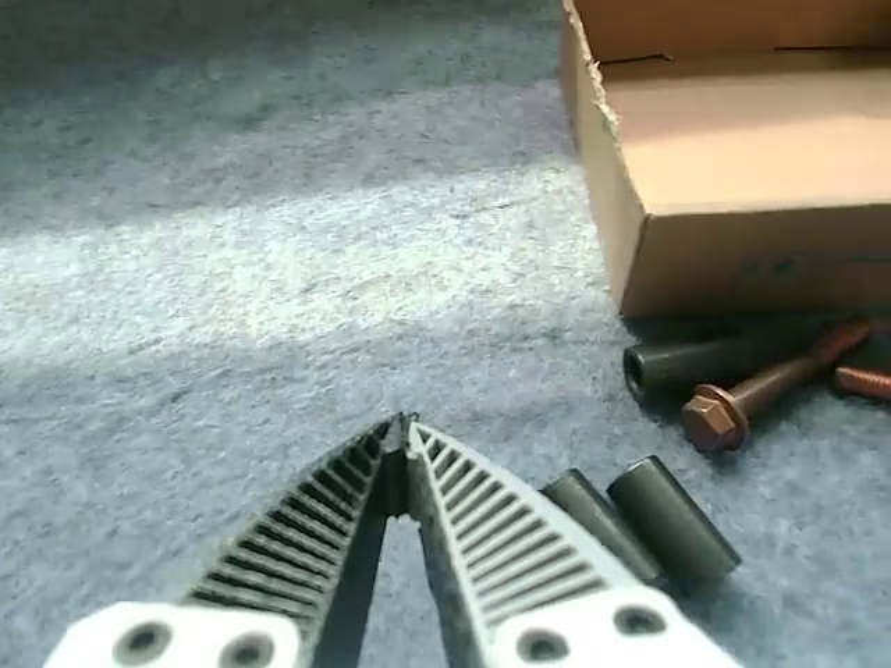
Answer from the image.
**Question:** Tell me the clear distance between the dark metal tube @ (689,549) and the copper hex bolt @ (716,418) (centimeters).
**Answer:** 1.9

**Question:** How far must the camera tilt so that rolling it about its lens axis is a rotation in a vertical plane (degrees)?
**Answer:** 56

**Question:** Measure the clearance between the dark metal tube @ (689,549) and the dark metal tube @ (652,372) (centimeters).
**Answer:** 2.3

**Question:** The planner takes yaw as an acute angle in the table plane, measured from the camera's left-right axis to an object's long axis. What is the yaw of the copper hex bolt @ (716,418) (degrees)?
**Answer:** 26

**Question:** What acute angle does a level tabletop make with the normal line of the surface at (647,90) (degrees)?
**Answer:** 90

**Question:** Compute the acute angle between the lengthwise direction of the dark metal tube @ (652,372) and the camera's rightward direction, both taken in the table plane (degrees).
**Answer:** 9

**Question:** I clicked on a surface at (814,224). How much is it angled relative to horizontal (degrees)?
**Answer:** 90

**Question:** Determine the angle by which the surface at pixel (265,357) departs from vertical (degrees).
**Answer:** 90

